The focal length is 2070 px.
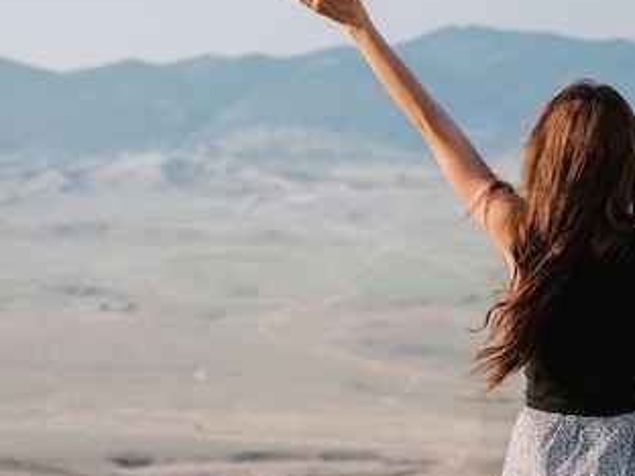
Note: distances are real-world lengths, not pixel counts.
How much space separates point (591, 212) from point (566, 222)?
0.06 metres

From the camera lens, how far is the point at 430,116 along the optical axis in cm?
505

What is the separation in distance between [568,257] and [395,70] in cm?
72

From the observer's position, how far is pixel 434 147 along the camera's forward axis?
5.06 metres

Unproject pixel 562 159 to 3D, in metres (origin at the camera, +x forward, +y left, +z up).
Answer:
(4.68, -0.56, 0.18)

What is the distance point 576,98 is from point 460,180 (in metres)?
0.40

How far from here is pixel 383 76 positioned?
5202mm

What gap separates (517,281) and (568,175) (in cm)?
27

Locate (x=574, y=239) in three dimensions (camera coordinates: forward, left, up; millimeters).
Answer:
(4689, -585, -2)

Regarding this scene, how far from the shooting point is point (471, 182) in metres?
4.92

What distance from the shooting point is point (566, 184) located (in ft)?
15.4

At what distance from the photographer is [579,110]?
4.66 metres

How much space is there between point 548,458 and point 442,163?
2.53ft

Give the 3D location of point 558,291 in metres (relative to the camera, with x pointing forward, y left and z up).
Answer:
(4.68, -0.55, -0.12)

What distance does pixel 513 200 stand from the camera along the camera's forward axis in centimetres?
484

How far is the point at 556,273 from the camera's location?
468 centimetres

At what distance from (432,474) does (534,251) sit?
72.8 meters

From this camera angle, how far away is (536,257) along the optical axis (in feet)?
15.4
